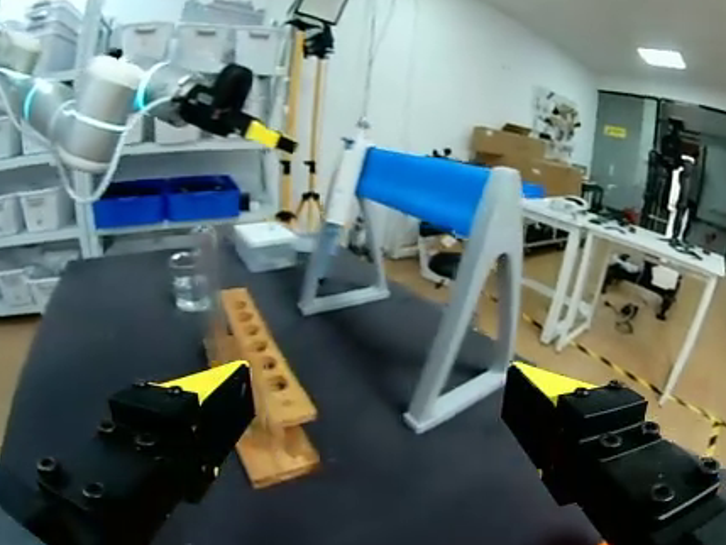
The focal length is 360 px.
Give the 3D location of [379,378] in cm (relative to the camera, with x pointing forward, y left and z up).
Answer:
(44.1, -2.0, -13.5)

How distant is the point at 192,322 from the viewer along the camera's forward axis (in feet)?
1.694

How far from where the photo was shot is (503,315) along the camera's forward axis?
1.270 ft

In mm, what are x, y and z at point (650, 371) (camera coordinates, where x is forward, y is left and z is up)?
(1516, -1646, -626)

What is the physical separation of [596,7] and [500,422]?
3826 millimetres

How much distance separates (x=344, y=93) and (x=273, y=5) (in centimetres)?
90.0

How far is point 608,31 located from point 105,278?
4.650 metres

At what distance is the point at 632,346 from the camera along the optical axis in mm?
1780

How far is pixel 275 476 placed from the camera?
27.7 centimetres

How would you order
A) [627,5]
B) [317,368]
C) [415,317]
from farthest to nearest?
[627,5] > [415,317] > [317,368]

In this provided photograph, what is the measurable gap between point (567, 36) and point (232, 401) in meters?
4.944

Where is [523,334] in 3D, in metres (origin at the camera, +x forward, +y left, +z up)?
(1.983, -0.962, -0.388)

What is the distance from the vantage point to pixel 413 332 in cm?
54.4

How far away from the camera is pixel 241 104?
1.599 feet

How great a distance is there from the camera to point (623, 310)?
7.075 feet

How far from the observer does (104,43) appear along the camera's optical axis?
1.373 metres

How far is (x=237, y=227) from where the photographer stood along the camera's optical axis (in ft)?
2.474

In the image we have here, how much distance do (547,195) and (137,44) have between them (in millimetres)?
3383

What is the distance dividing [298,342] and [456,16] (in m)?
3.517

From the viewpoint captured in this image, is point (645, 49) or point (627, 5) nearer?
point (627, 5)

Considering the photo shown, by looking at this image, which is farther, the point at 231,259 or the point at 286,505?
the point at 231,259

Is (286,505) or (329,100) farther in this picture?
(329,100)

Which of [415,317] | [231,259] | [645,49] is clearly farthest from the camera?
[645,49]
